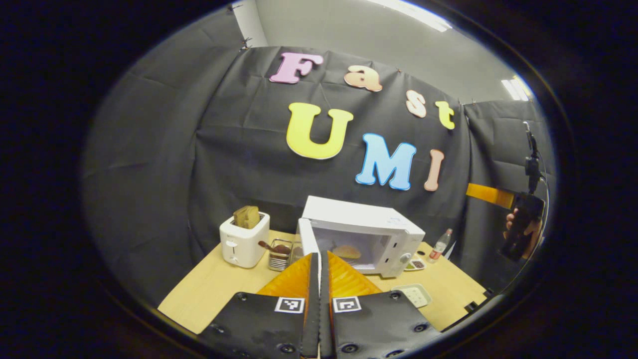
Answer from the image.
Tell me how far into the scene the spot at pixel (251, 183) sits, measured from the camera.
772 mm
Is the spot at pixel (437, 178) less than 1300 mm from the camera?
Yes
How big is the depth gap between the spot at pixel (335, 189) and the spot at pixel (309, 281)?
778 mm
